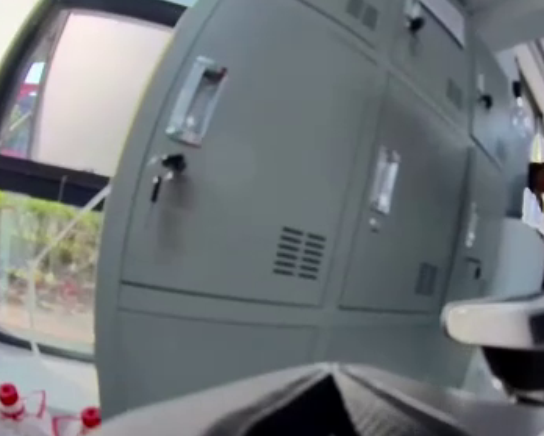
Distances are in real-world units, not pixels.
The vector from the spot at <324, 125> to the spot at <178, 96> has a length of 19.0cm.
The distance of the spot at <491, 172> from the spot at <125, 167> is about 80.3cm.
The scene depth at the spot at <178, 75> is 26.5cm.
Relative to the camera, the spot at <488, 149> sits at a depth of 47.9cm.
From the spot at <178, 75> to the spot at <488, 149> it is 73.1cm.
